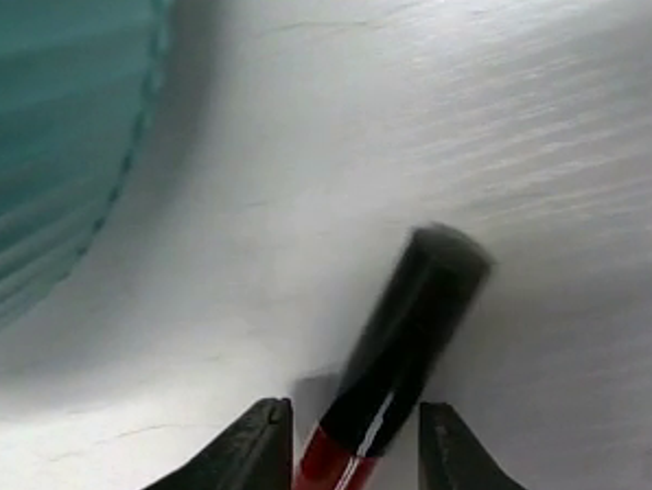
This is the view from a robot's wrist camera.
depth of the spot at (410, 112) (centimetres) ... 13.0
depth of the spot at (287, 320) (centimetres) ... 14.8
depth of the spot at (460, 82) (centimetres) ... 12.6
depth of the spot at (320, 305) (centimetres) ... 14.6
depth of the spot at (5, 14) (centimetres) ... 8.1
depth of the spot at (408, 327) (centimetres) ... 13.4
